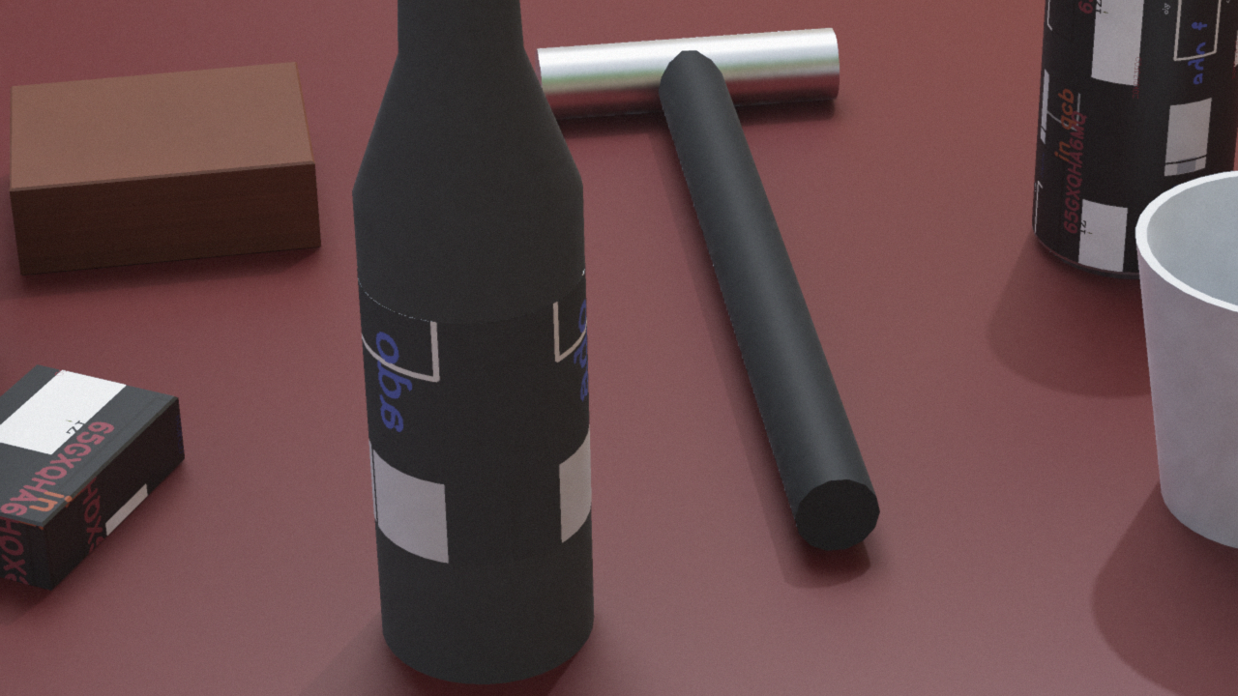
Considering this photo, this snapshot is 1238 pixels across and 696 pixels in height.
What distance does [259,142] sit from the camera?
105.0 centimetres

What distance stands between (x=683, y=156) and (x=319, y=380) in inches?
6.67

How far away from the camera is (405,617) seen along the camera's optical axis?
841 mm

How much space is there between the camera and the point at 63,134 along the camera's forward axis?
41.62 inches

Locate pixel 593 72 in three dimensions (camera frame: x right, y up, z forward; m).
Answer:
(-0.009, 0.101, 1.120)

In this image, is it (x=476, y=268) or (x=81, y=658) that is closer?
(x=476, y=268)

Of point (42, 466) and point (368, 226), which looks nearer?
point (368, 226)

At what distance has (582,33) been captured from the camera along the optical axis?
119.9 cm

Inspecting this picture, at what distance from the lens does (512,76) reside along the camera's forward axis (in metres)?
0.77

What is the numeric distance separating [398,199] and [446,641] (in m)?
0.13

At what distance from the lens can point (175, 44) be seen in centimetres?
119.6

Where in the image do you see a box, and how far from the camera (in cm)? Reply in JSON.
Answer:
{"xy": [75, 466], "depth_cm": 89.5}

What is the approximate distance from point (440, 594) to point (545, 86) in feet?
1.09

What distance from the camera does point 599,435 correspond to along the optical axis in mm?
949

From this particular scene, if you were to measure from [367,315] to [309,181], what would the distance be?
0.25 metres

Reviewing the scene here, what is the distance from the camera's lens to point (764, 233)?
1.01 m

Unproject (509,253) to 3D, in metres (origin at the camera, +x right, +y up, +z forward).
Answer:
(-0.028, 0.024, 0.774)

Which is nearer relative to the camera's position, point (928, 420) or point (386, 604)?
point (386, 604)
